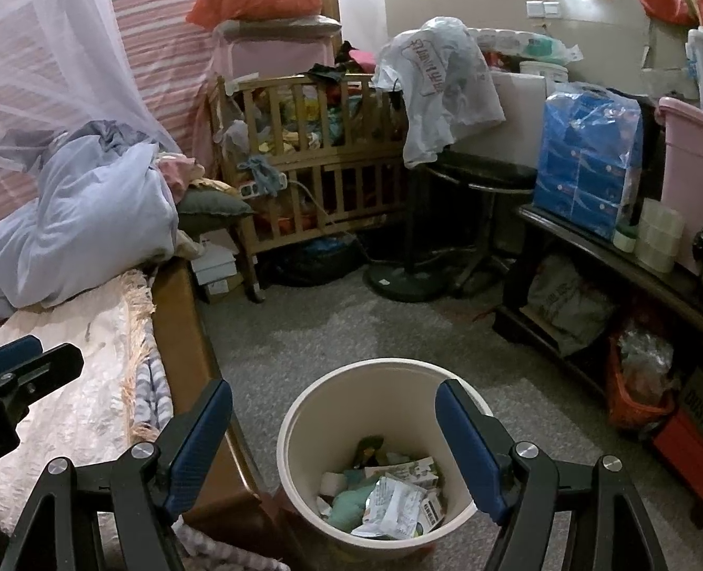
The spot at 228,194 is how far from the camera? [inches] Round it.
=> Roughly 26 inches
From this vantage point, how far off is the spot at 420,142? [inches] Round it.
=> Roughly 36 inches
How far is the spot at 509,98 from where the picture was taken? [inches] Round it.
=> Roughly 34 inches
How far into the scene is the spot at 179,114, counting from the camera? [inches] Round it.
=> Roughly 51 inches
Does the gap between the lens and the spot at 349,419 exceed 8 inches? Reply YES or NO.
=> YES
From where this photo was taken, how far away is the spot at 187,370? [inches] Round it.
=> Roughly 13 inches
